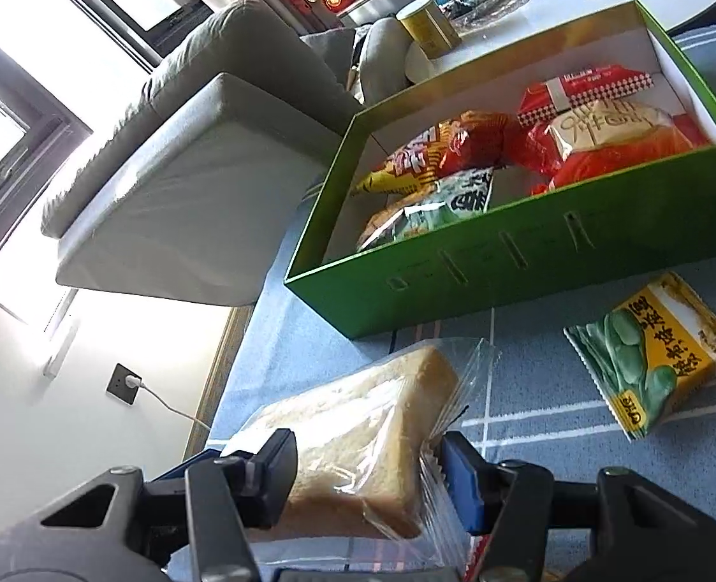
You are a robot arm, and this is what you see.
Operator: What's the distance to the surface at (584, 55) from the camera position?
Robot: The depth of the surface at (584, 55) is 306mm.
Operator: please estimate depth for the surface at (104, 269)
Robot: The estimated depth of the surface at (104, 269) from the camera is 742mm.
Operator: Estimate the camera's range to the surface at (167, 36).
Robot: Measured from the camera, the surface at (167, 36) is 1709mm away.
